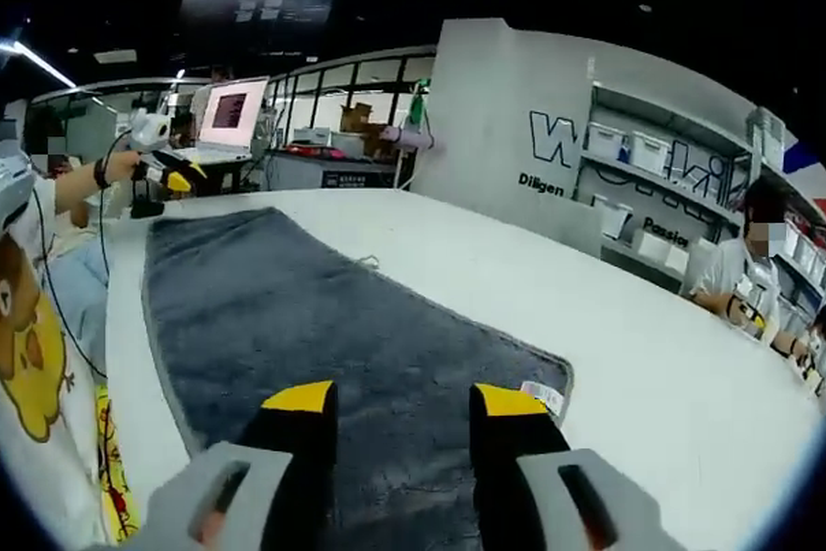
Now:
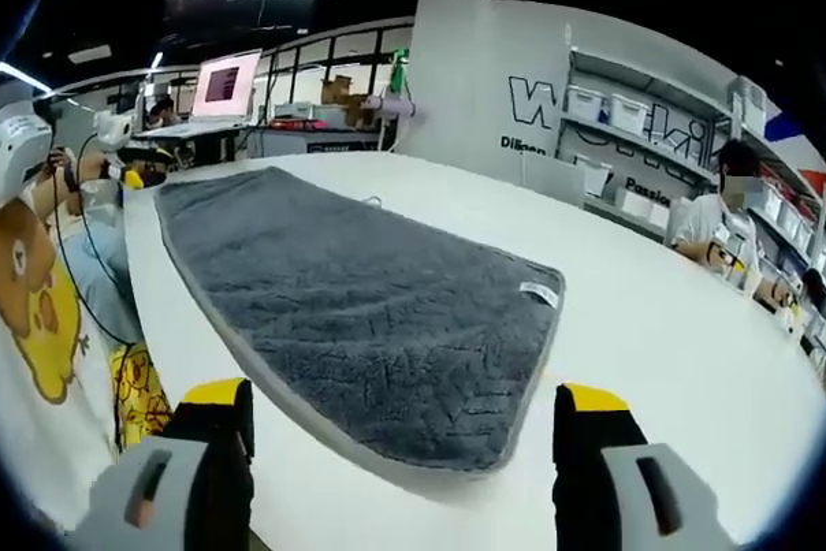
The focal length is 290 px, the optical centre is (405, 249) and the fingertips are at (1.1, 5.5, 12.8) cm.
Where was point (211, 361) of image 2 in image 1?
[170, 463]
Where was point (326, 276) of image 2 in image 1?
[292, 372]
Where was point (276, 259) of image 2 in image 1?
[245, 340]
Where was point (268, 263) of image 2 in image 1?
[236, 345]
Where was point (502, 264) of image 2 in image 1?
[503, 356]
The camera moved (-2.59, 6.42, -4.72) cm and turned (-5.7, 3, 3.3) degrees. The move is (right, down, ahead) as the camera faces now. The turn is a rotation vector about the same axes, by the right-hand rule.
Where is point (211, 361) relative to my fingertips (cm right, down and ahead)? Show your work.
Same point in image 1: (170, 463)
Lens distortion: too large to triangulate
Depth ≈ 16.3 cm
Right of the camera ≈ -14.1 cm
Down from the camera ≈ 8.1 cm
From the fingertips = (right, down, depth) − fingertips = (-14.1, 8.1, 16.3) − (1.1, 5.5, 12.8) = (-15.2, 2.6, 3.5) cm
If I closed now, would that point be between the fingertips? no
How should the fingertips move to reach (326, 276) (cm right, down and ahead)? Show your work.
Same point in image 1: (292, 372)
Lens distortion: too large to triangulate
Depth ≈ 27.6 cm
Right of the camera ≈ -7.8 cm
Down from the camera ≈ 2.7 cm
From the fingertips = (right, down, depth) − fingertips = (-7.8, 2.7, 27.6) − (1.1, 5.5, 12.8) = (-8.9, -2.8, 14.8) cm
If I closed now, would that point be between the fingertips? no
